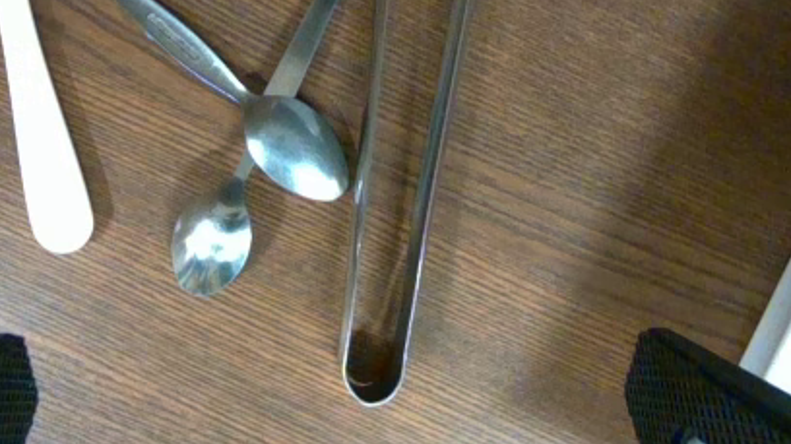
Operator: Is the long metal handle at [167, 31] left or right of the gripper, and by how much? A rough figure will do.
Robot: Left: 6 centimetres
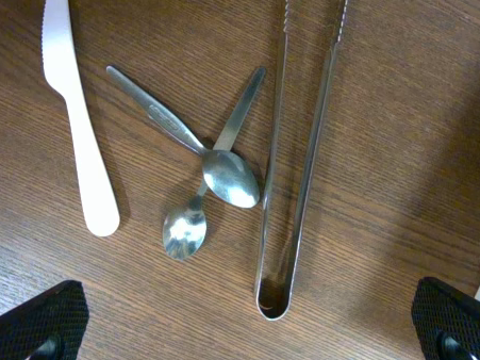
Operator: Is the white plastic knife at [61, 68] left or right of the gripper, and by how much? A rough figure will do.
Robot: Left: 13 centimetres
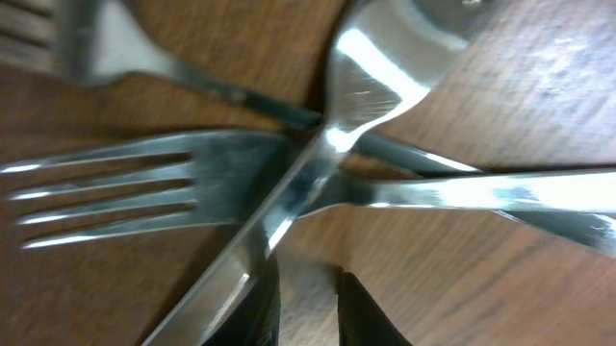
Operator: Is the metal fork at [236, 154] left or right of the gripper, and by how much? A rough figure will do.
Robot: Left: 2 centimetres
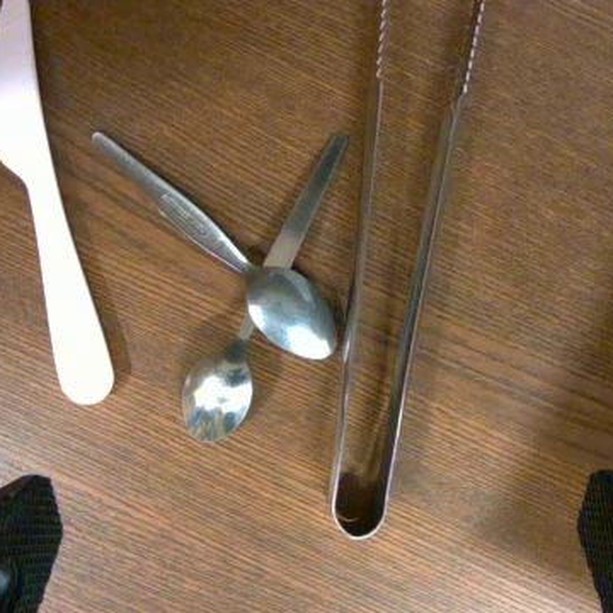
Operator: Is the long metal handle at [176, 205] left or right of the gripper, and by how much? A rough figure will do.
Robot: Left: 6 centimetres
